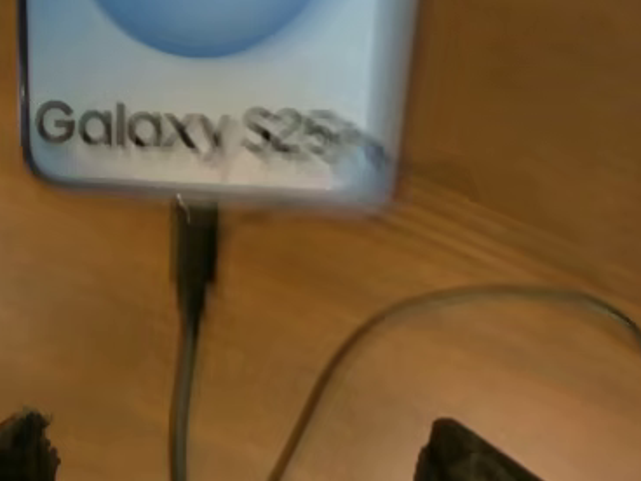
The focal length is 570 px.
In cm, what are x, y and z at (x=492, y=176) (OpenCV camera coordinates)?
(11.2, -4.2, 39.4)

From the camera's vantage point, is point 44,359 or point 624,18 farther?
point 624,18

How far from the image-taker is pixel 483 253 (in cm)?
39.1

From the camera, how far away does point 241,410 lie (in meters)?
0.367

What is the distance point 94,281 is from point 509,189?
0.282 m

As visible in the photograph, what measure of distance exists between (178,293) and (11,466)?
11.71 inches

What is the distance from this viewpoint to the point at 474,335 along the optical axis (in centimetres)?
38.7

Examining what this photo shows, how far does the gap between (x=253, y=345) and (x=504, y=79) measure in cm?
24.4

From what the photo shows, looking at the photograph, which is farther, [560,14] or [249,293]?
[560,14]

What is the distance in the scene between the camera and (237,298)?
1.213ft

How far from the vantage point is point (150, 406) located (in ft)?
1.181

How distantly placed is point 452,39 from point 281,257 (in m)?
0.187

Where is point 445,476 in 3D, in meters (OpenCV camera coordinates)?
(0.019, 0.036, 0.090)

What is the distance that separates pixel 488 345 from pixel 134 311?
233 millimetres

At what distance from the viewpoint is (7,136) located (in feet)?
1.171

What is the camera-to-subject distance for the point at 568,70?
403mm

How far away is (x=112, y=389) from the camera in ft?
1.172

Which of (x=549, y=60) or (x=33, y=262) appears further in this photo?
(x=549, y=60)

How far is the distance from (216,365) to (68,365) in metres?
0.098

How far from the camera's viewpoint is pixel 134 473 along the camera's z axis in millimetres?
357

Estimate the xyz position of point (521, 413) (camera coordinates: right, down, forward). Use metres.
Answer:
(0.129, 0.113, 0.389)
